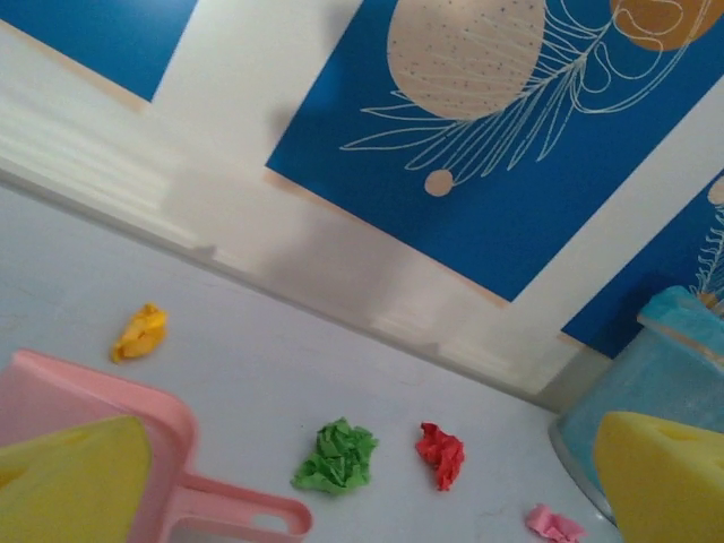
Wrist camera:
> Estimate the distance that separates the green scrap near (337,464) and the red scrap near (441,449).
Approx. 0.141 meters
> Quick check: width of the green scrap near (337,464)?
Approx. 0.051 meters
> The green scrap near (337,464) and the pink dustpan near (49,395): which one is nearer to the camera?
The pink dustpan
